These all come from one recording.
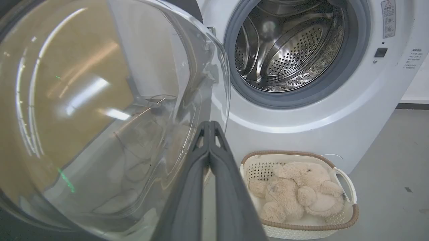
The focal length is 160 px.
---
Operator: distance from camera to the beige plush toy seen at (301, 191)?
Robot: 46.7 centimetres
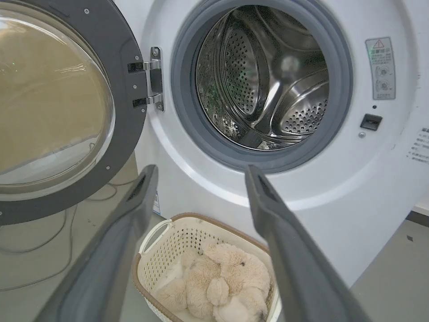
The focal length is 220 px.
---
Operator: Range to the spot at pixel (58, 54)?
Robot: 31.3 centimetres
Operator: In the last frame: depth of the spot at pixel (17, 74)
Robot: 28.7 centimetres
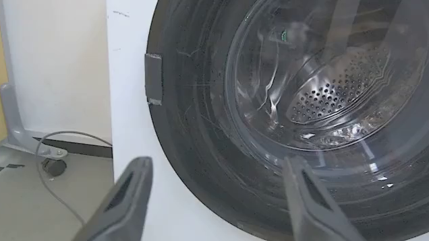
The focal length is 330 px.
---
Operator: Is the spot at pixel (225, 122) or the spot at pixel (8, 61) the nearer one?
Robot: The spot at pixel (225, 122)
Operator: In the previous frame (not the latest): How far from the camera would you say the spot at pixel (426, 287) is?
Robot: 62.6 centimetres
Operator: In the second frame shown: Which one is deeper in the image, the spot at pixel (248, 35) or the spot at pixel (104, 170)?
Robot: The spot at pixel (248, 35)
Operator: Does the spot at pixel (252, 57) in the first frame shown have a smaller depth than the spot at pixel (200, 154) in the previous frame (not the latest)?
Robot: No
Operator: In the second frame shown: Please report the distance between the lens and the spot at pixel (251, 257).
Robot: 50.1 centimetres
